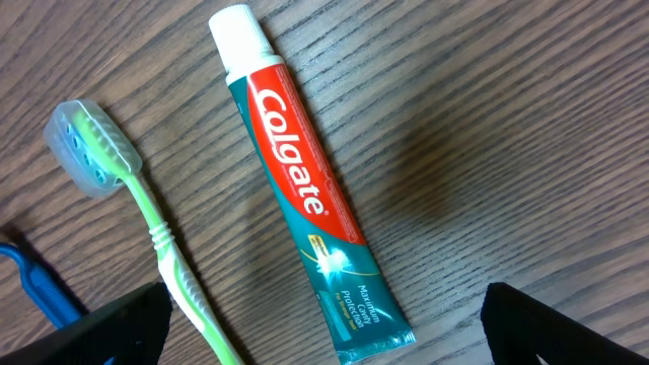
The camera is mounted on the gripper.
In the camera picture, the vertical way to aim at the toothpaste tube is down.
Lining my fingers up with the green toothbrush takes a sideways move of 9.1 cm left.
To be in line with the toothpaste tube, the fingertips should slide 2.0 cm right.
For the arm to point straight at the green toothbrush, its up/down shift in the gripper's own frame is 3.4 cm up.
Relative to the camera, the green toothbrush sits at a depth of 12.8 cm.
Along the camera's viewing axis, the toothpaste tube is 13.4 cm out.
